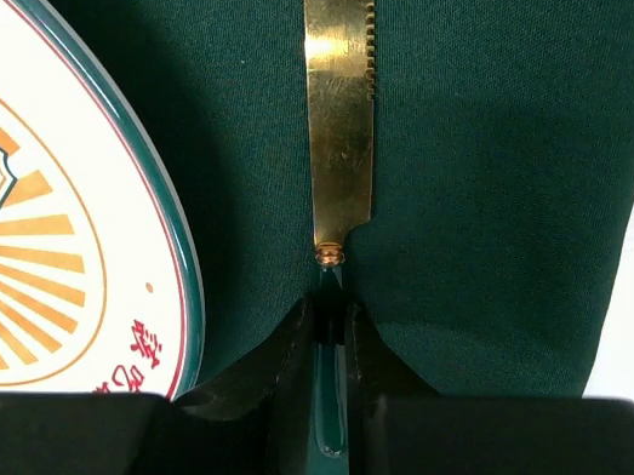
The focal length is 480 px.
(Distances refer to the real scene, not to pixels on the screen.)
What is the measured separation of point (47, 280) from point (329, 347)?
91mm

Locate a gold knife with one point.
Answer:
(340, 108)

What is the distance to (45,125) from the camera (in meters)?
0.127

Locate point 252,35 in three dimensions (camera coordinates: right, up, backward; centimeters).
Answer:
(-1.5, 4.8, -11.6)

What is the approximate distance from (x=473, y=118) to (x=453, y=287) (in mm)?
50

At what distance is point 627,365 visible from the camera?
14.8 cm

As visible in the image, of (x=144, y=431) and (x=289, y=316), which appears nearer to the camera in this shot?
(x=144, y=431)

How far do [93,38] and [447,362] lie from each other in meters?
0.136

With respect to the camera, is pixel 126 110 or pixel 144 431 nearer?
pixel 144 431

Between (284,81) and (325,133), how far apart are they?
1.6 centimetres

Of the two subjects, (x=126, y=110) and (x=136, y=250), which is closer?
(x=126, y=110)

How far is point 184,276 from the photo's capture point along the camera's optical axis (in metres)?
0.127

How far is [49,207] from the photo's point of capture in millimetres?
142

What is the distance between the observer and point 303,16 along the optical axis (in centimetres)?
11.1

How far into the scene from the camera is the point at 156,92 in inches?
4.95

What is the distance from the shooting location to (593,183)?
11.8 cm

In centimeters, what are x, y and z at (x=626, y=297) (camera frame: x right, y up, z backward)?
(9.4, -1.8, -13.7)

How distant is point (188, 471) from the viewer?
0.047m
